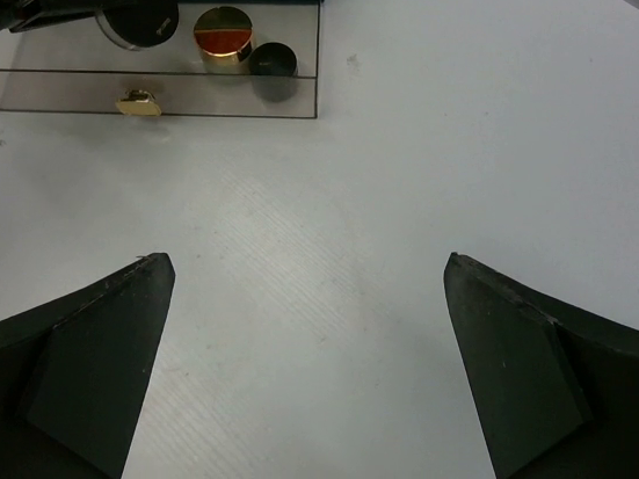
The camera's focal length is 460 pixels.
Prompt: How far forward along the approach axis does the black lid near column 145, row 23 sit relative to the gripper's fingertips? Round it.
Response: 0.26 m.

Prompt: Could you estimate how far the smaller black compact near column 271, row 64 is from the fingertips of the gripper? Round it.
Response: 0.31 m.

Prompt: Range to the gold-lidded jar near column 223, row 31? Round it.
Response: 0.42 m.

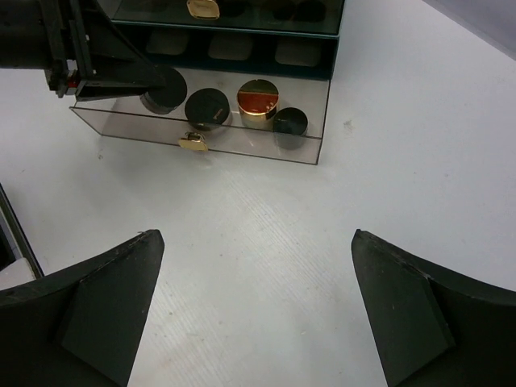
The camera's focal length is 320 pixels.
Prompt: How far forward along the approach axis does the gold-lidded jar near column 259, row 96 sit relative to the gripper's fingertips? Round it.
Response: 0.28 m.

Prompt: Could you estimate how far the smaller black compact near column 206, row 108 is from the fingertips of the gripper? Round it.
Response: 0.32 m.

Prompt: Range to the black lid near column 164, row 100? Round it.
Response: 0.34 m.

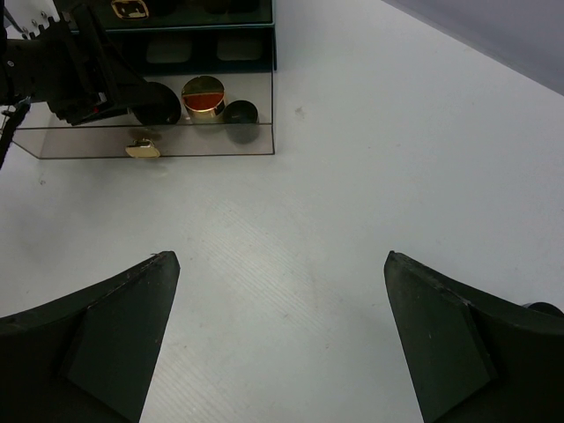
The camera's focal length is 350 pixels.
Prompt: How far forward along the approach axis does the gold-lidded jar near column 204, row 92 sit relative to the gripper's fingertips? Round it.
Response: 0.32 m.

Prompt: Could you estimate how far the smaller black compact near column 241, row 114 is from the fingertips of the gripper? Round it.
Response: 0.33 m.

